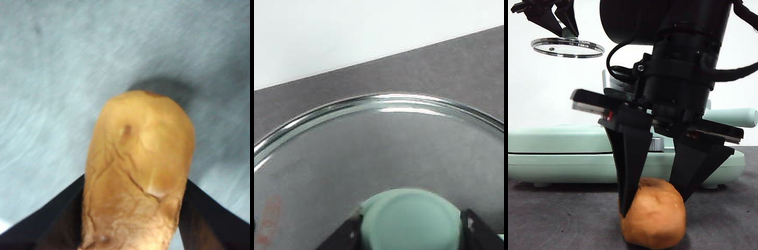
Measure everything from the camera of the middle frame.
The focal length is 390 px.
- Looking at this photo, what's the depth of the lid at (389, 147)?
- 0.178 meters
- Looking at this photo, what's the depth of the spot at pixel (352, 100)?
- 0.178 meters
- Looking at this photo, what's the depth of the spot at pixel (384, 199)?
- 0.113 meters
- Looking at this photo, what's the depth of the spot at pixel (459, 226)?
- 0.105 meters
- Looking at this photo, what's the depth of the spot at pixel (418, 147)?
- 0.179 meters
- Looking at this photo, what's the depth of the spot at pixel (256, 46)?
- 0.490 meters
